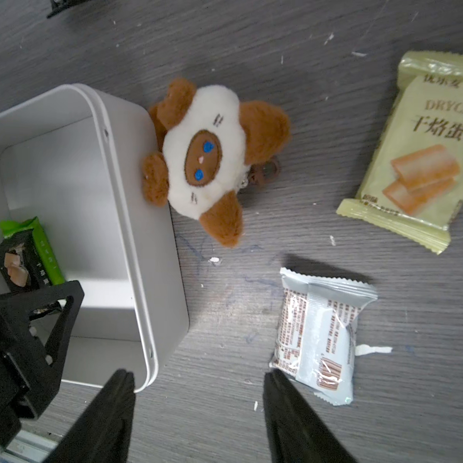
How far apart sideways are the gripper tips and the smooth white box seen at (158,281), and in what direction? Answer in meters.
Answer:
0.033 m to the left
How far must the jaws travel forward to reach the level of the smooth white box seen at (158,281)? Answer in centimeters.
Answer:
7.9 cm
